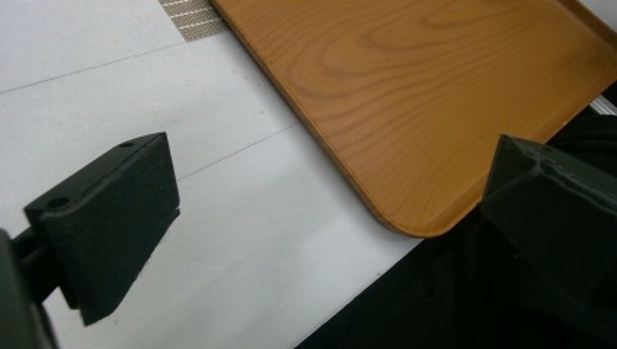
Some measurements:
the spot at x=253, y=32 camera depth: 23.2 cm
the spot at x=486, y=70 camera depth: 27.8 cm
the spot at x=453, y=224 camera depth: 18.8 cm
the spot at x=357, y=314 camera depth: 16.6 cm
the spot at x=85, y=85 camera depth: 18.4 cm
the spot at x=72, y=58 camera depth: 19.0 cm
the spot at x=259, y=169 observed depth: 18.9 cm
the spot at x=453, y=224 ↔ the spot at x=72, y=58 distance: 25.1 cm
